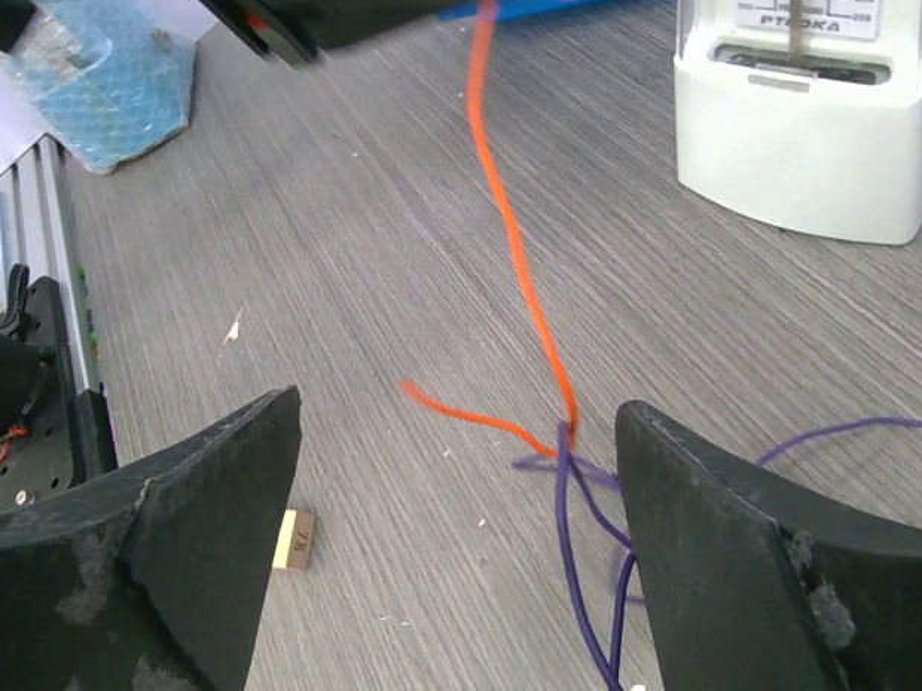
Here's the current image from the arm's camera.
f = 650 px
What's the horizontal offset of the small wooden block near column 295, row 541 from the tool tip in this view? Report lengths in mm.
Left by 72 millimeters.
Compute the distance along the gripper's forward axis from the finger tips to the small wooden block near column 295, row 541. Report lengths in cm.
Approx. 2.6 centimeters.
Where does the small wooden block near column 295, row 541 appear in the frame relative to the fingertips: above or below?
Below.
